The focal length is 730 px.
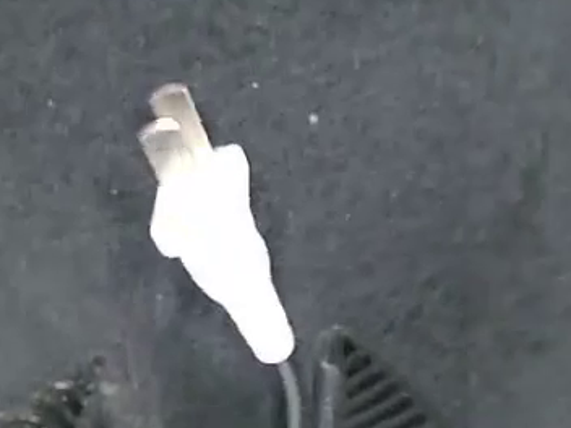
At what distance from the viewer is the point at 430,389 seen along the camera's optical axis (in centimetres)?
15.4

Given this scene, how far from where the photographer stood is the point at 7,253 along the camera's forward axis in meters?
0.125

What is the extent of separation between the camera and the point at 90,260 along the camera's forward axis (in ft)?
0.422

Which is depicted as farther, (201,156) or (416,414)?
(201,156)

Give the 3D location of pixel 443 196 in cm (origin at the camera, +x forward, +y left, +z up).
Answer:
(14.1, -2.9, 0.3)

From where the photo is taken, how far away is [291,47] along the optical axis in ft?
0.414

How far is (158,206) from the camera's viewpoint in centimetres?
12.8

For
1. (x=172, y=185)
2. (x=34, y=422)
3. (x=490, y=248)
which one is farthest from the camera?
(x=490, y=248)

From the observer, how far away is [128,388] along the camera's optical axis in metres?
0.137

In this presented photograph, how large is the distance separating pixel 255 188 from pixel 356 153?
19 mm

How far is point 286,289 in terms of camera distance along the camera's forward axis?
139 millimetres

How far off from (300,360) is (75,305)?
4.5cm

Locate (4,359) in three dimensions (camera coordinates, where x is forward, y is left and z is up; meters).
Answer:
(0.130, 0.052, -0.027)

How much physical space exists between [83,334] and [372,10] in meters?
0.076

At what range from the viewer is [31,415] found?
0.103m

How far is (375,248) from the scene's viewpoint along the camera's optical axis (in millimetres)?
141

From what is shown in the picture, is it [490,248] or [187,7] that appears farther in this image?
[490,248]

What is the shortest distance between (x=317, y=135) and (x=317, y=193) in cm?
1.1

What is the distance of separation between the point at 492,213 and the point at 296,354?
0.149ft

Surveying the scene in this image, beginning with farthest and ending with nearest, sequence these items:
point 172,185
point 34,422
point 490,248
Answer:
point 490,248 → point 172,185 → point 34,422

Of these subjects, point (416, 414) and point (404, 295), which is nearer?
point (416, 414)

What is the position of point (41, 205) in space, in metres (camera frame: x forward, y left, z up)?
(0.124, 0.042, 0.002)
